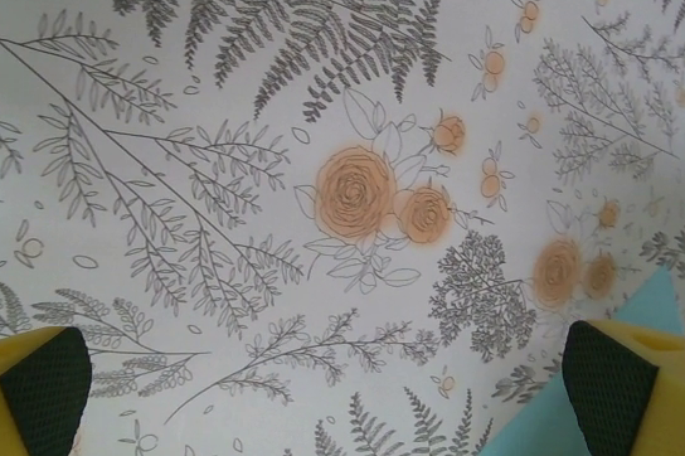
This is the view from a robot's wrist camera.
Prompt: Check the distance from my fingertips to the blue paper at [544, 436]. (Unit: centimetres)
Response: About 26.8 centimetres straight-line.

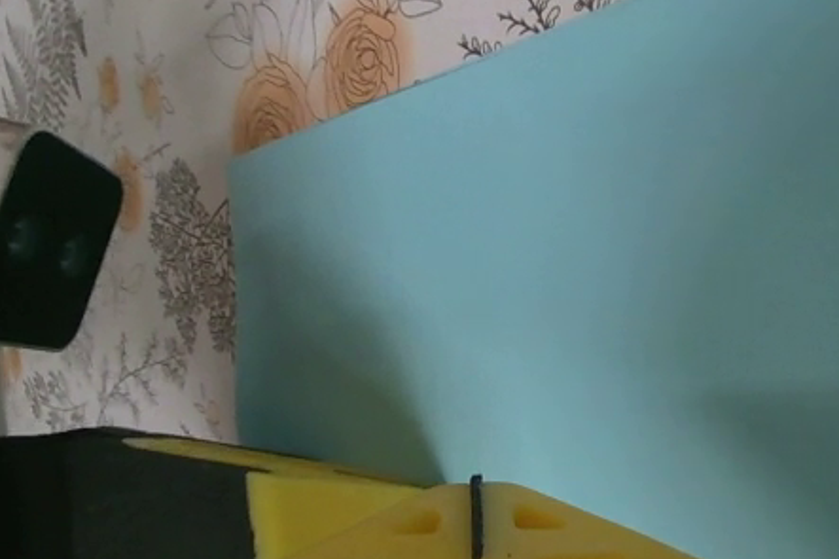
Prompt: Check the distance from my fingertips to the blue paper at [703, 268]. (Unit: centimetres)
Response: About 4.6 centimetres straight-line.

